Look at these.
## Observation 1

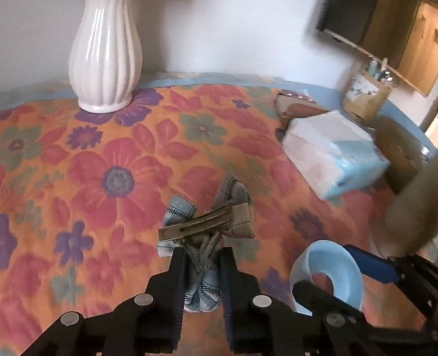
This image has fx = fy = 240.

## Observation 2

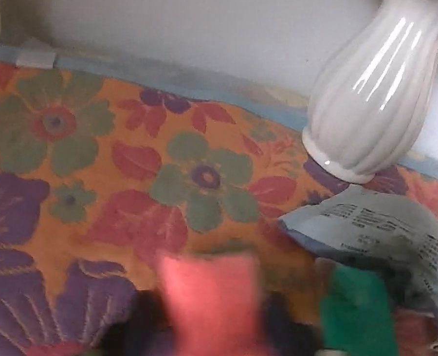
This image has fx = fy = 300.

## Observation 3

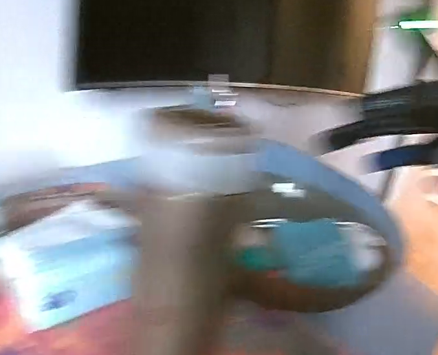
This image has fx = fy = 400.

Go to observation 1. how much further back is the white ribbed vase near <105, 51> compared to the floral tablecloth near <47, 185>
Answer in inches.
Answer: 1.4 inches
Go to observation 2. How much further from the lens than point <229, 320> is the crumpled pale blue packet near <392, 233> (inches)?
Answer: 1.0 inches
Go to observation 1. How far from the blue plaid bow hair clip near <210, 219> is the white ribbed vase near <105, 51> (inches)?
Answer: 8.3 inches
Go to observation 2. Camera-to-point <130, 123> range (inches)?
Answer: 7.7 inches
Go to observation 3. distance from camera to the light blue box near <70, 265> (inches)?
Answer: 11.7 inches
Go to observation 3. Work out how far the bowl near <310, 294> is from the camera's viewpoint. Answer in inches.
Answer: 12.9 inches
